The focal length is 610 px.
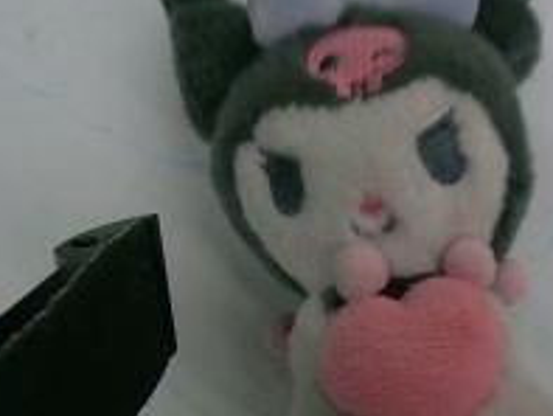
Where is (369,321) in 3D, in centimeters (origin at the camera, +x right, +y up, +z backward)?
(1.5, -1.8, -9.4)

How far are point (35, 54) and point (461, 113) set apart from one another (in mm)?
122

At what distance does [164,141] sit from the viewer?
0.165m

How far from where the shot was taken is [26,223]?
163 millimetres

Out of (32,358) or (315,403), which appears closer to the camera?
(32,358)

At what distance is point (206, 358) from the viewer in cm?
14.8

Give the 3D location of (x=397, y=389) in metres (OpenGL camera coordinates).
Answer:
(0.018, -0.027, -0.090)

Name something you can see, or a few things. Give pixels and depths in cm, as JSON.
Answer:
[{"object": "plush", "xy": [388, 226], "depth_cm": 10.2}]

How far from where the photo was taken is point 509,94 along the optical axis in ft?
0.356

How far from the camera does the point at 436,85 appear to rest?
4.08 inches

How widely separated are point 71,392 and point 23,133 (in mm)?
111

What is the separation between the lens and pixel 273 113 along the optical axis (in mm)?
111

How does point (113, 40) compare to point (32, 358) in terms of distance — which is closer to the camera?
point (32, 358)

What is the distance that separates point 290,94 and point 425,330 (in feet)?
0.157

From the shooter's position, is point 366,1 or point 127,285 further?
point 366,1

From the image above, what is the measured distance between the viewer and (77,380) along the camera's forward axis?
0.075 m

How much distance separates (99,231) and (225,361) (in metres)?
0.067

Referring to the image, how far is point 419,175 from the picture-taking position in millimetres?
102
